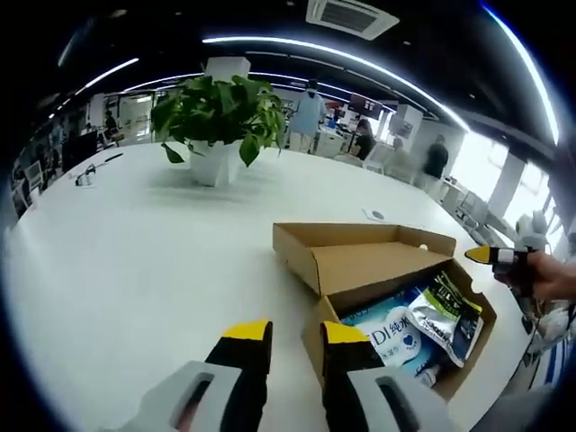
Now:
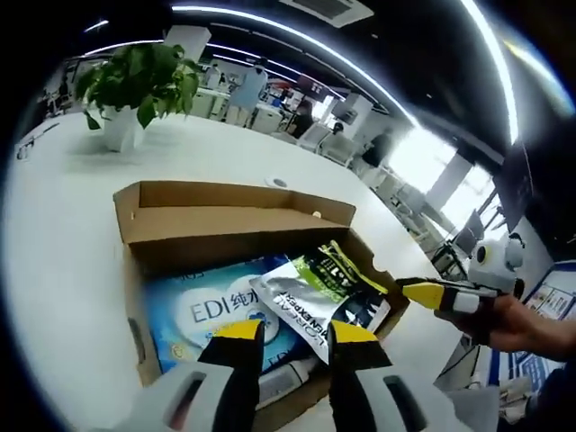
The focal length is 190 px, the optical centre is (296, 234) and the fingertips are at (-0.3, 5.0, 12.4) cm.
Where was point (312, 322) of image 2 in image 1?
[444, 337]
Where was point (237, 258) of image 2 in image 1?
[387, 294]
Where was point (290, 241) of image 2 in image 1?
[420, 276]
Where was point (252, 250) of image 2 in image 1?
[398, 287]
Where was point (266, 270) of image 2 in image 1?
[408, 301]
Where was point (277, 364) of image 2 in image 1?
[420, 371]
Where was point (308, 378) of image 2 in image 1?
[435, 381]
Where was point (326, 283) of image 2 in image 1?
[445, 307]
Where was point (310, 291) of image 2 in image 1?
[437, 314]
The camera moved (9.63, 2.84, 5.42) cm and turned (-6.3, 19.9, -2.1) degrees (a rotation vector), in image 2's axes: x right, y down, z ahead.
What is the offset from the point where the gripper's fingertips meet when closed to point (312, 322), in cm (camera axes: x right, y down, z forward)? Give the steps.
Match in image 1: (444, 337)
Lens distortion: too large to triangulate
Depth by eye ~ 16.3 cm
Right of the camera ~ 1.4 cm
Down from the camera ~ 8.2 cm
From the fingertips = (right, down, depth) - fingertips = (1.4, 8.2, 16.3) - (-0.3, 5.0, 12.4) = (1.7, 3.2, 3.9) cm
Between the fingers? no
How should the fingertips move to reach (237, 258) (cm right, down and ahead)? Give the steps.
Match in image 1: (387, 294)
Lens distortion: too large to triangulate
Depth by eye ~ 19.3 cm
Right of the camera ~ -6.3 cm
Down from the camera ~ 2.6 cm
From the fingertips = (right, down, depth) - fingertips = (-6.3, 2.6, 19.3) - (-0.3, 5.0, 12.4) = (-6.0, -2.4, 6.9) cm
Between the fingers? no
